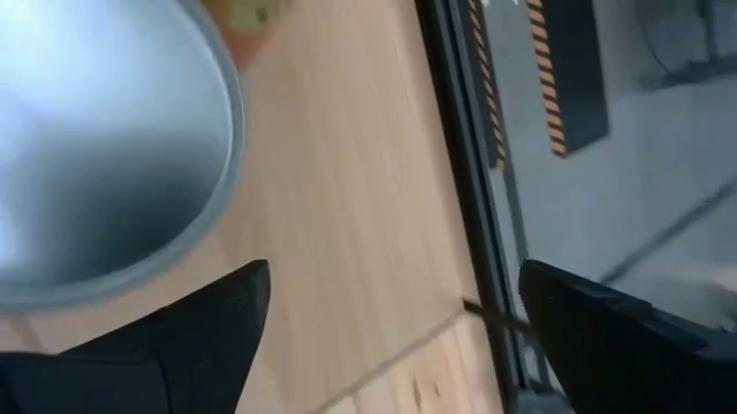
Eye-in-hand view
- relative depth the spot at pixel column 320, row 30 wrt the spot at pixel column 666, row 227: -68.4 inches
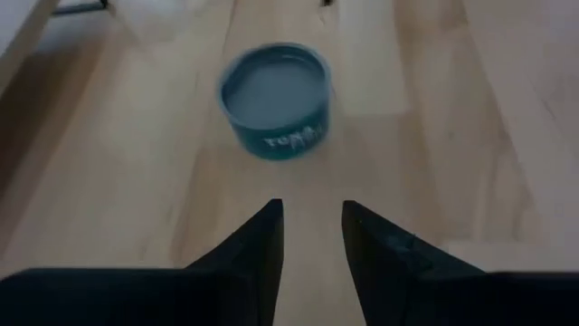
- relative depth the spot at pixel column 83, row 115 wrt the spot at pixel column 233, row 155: 1.4 inches
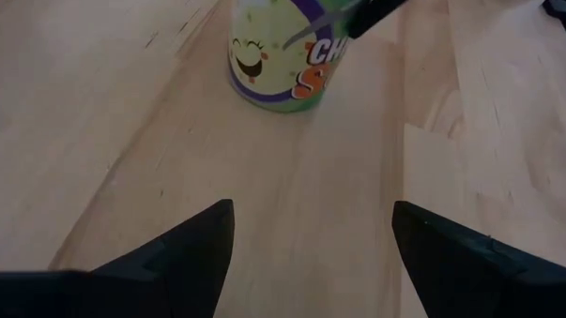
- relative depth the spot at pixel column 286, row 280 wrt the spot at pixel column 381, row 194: -1.3 inches
